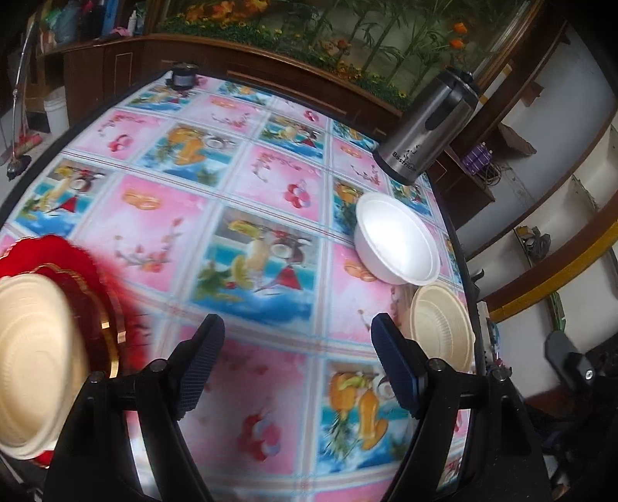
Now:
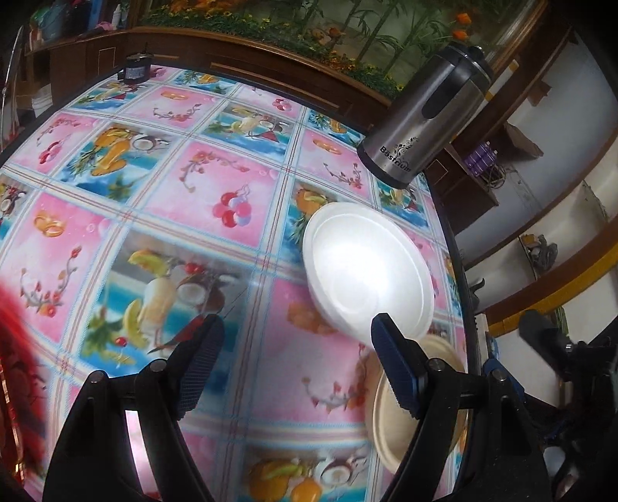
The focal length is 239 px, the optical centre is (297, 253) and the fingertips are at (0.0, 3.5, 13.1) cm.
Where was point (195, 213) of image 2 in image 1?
[272, 197]
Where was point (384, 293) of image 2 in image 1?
[405, 258]
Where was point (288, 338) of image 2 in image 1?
[346, 283]
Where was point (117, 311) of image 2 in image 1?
[225, 263]
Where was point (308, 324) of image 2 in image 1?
[358, 274]
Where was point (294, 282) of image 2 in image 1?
[346, 246]
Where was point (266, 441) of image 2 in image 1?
[339, 356]
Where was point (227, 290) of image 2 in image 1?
[304, 249]
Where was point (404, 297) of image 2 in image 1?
[419, 262]
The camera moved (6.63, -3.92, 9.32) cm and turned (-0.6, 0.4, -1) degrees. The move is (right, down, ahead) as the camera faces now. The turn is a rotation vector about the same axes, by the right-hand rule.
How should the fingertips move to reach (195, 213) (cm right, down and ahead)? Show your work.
Match in image 1: (272, 197)
Lens distortion: too large to triangulate
Depth ≈ 21.8 cm
Right of the camera ≈ -10.0 cm
Down from the camera ≈ -3.9 cm
From the fingertips = (right, down, depth) − fingertips = (-10.0, -3.9, 21.8) − (0.0, 3.5, 13.1) = (-10.0, -7.4, 8.7) cm
Is that point where the fingertips would close? no
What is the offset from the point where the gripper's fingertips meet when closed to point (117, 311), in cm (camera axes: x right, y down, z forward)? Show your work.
Match in image 1: (225, 263)
Lens distortion: too large to triangulate
Depth ≈ 14.6 cm
Right of the camera ≈ -14.2 cm
Down from the camera ≈ 4.6 cm
From the fingertips = (right, down, depth) − fingertips = (-14.2, 4.6, 14.6) − (0.0, 3.5, 13.1) = (-14.2, 1.1, 1.5) cm
Is that point where the fingertips would close? no
